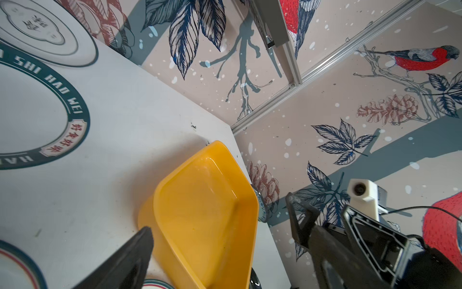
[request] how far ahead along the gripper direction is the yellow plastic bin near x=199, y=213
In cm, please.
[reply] 21.6 cm
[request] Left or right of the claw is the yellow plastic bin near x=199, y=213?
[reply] Left
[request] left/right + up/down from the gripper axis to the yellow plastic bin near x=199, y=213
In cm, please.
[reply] Left 7.3 cm, down 23.5 cm
